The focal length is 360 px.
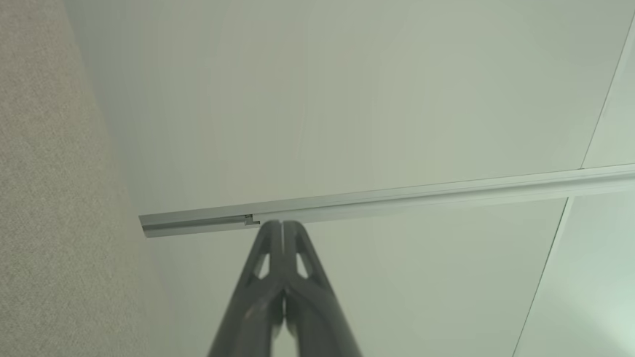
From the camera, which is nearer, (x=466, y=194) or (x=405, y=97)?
(x=405, y=97)

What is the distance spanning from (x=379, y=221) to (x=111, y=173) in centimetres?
68.3

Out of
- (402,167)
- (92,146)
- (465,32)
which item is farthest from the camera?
(402,167)

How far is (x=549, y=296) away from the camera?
3.815 ft

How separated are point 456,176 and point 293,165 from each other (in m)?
0.41

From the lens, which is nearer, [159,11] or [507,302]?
[159,11]

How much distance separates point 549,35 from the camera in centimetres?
77.5

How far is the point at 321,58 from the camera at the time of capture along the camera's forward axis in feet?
2.36

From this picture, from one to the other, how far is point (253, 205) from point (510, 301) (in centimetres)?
88.7

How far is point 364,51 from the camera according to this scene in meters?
0.73

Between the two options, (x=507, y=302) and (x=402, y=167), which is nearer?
(x=402, y=167)

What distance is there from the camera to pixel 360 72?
745 millimetres

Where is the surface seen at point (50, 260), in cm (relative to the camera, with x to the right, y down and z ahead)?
(-19.0, 5.8, 23.4)

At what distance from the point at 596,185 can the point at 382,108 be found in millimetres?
647

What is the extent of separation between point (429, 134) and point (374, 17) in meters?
0.28

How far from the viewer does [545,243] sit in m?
1.06

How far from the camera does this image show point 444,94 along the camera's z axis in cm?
79.6

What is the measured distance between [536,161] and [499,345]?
0.71m

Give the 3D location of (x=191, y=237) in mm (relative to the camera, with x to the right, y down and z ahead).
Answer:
(-307, 142, 841)

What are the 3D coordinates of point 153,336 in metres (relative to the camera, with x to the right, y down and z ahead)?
(-0.201, 0.195, 0.409)

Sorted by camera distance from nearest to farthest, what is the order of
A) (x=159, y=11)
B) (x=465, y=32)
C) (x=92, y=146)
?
1. (x=92, y=146)
2. (x=159, y=11)
3. (x=465, y=32)

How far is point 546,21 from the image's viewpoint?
761mm

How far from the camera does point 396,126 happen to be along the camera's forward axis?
811 millimetres
